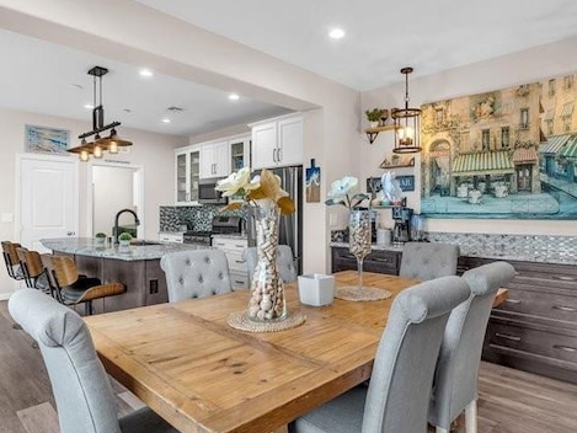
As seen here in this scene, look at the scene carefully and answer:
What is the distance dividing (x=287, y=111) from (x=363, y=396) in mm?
4634

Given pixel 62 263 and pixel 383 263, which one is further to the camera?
pixel 383 263

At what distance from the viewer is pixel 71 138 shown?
6051 millimetres

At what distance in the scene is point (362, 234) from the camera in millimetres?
2288

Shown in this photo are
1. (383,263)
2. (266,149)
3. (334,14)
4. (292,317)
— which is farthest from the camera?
(266,149)

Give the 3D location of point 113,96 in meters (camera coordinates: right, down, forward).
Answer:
(-2.16, -1.48, 4.92)

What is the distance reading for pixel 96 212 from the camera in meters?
8.47

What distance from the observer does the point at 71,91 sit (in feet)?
15.3

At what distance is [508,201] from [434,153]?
2.76ft

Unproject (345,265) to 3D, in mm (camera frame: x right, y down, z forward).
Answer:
(593, 511, 4182)

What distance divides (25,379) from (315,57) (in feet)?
11.7

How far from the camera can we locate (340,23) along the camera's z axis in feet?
10.1

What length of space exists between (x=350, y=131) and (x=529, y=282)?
7.80 ft

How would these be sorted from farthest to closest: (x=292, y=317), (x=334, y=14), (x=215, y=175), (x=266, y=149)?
(x=215, y=175) > (x=266, y=149) > (x=334, y=14) > (x=292, y=317)

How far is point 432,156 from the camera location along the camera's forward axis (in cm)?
410

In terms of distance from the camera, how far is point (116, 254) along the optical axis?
337cm

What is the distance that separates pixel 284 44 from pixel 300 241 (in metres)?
2.05

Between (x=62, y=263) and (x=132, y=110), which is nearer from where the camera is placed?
(x=62, y=263)

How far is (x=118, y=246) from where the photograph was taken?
3.98m

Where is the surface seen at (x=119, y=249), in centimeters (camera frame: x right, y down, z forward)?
(-159, 31, 373)

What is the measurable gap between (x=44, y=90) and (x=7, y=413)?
3.64 m

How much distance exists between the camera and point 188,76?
3.25 m

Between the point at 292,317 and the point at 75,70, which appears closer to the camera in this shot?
the point at 292,317
